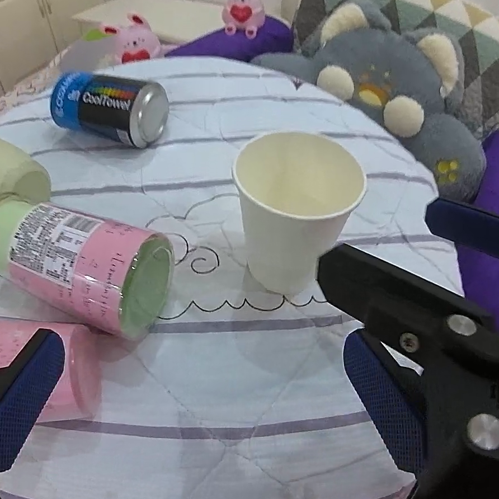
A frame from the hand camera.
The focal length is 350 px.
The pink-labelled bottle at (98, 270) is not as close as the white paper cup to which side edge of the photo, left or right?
right
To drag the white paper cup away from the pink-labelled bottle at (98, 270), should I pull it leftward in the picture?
no
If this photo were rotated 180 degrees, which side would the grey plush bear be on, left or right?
left
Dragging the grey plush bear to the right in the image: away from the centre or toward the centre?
away from the centre
